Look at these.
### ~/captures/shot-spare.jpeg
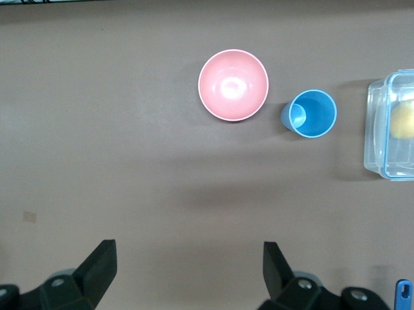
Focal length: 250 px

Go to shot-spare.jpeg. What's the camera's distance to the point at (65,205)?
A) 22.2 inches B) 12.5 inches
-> A
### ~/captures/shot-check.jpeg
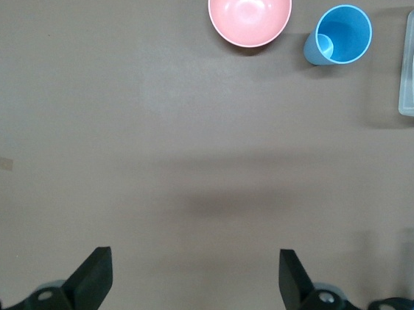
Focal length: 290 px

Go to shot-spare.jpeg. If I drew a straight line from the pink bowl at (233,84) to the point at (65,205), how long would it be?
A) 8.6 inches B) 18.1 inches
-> B
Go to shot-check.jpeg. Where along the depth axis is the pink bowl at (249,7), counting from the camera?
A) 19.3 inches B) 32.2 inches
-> A
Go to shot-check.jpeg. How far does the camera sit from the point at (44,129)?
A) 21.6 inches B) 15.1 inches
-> A
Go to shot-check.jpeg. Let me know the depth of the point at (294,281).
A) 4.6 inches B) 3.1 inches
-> A
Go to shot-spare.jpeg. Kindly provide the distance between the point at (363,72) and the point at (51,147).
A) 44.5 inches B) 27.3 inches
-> B
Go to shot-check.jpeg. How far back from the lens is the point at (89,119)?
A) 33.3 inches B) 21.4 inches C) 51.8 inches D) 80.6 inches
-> B
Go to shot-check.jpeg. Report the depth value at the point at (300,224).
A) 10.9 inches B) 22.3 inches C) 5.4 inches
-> B
